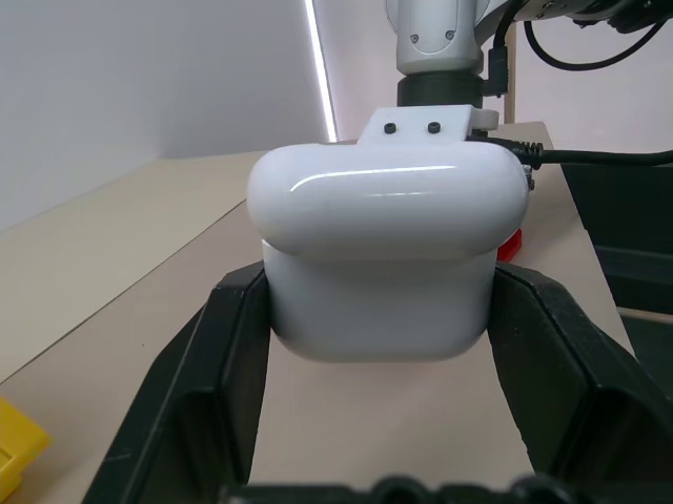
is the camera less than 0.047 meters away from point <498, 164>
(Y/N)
N.

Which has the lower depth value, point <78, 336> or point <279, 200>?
Point <279, 200>.

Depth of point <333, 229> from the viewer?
0.071 meters.

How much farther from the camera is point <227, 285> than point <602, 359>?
0.021 meters.

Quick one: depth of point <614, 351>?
0.063 meters.

